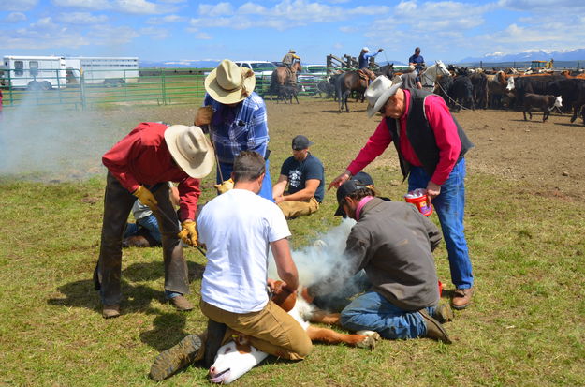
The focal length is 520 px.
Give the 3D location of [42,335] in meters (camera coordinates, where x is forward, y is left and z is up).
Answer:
(3.70, 1.79, -1.02)

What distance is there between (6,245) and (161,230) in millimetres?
2409

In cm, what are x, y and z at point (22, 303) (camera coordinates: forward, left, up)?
(419, 219, -89)

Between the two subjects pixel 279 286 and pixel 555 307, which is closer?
pixel 279 286

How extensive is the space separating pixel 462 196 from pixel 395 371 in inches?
64.0

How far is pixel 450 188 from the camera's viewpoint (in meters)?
4.07

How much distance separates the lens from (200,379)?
313 centimetres

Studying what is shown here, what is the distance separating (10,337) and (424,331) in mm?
2911

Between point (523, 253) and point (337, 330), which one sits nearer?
point (337, 330)

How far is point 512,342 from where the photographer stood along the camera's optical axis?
3.55 metres

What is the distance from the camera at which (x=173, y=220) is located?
4121 mm

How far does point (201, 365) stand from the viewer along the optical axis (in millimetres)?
3277

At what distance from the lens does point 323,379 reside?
315cm

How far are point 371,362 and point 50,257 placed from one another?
3.54 meters

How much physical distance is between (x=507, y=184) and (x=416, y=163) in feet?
14.6

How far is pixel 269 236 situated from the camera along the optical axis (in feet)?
9.55

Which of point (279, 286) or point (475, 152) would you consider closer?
point (279, 286)

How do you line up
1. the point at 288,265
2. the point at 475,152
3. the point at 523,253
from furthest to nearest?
the point at 475,152 > the point at 523,253 > the point at 288,265

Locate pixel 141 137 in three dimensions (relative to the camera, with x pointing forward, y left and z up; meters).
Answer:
(3.69, 1.08, 0.40)

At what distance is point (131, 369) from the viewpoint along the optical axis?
10.7 feet

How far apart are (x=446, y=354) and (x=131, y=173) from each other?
2550 millimetres

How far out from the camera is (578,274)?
15.3 ft

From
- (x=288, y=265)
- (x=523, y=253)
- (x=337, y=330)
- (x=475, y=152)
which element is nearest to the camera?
(x=288, y=265)
